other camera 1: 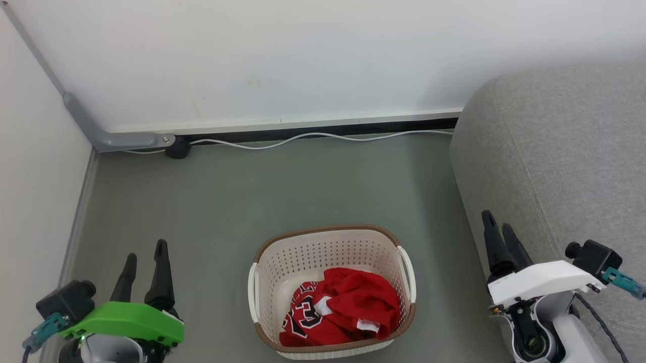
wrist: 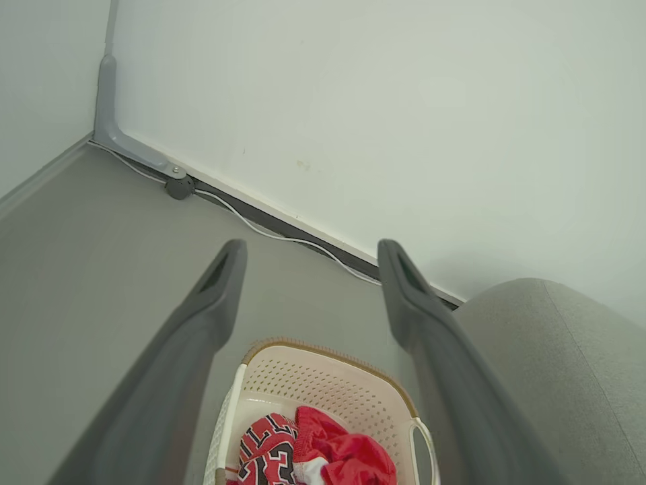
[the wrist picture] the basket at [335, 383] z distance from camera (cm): 49
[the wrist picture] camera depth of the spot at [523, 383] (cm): 51
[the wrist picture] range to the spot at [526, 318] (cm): 57
